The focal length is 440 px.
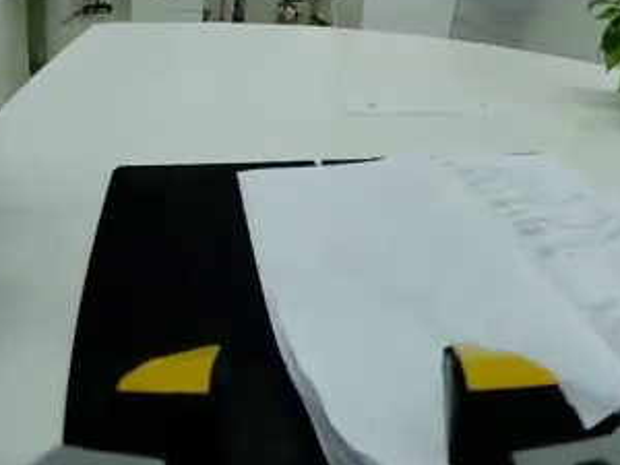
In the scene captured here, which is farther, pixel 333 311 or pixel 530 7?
pixel 530 7

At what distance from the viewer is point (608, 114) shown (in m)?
0.696

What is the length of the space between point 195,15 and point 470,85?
181.2 centimetres

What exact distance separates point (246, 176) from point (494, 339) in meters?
0.234

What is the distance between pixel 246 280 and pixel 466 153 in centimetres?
28.3

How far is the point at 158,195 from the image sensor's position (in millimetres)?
329

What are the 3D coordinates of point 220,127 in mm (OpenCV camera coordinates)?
(-97, -110, 446)

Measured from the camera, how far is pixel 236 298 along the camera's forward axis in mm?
252

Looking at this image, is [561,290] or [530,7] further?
[530,7]

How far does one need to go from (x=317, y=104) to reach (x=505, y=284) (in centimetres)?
35.2

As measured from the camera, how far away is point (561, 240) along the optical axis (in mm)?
308

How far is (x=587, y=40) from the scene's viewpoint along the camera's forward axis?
2.227 meters

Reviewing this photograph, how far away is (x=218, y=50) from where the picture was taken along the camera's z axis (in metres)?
0.713

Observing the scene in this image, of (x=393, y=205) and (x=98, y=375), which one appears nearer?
(x=98, y=375)

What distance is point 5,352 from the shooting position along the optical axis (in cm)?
18.9

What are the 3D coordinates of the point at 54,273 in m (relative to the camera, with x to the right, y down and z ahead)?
(-0.162, 0.033, 0.244)

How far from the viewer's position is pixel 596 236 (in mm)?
315

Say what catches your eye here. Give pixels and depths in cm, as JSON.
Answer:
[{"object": "black cover", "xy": [156, 257], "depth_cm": 27.1}]
